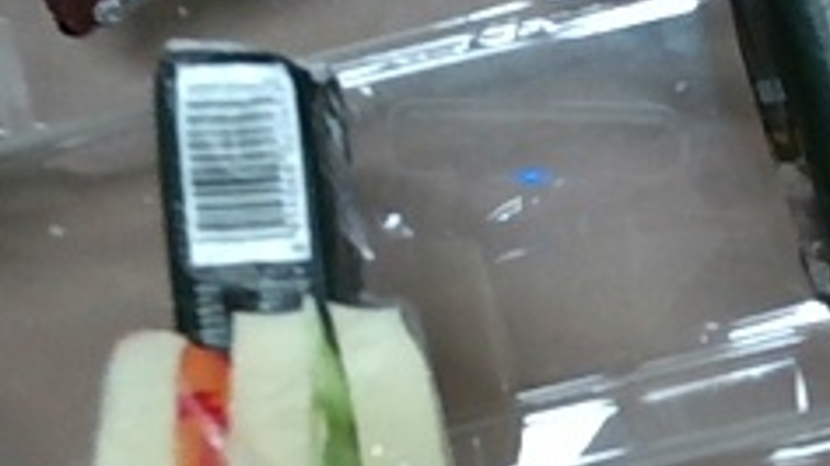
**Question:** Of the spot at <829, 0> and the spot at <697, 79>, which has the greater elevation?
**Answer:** the spot at <829, 0>

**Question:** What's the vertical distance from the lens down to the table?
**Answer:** 14.1 inches

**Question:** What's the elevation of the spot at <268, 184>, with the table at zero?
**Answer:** 5.5 inches

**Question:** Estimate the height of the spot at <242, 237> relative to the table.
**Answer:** 5.5 inches

